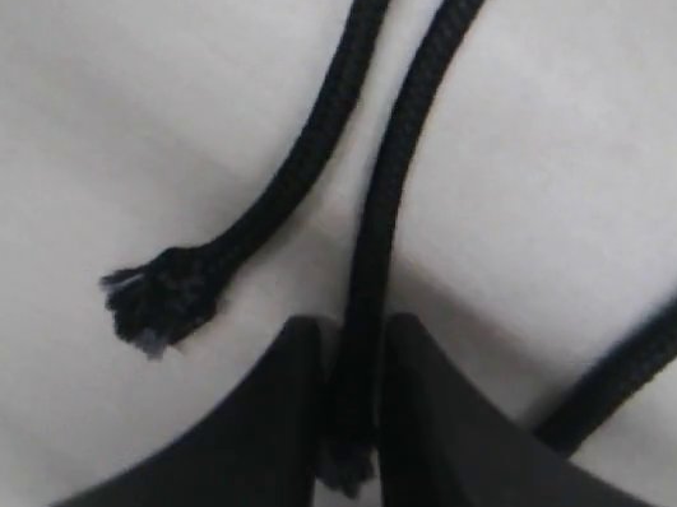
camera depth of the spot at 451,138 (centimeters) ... 11.7
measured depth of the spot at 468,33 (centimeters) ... 11.3
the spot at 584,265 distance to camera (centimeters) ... 12.0
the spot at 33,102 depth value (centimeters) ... 12.2
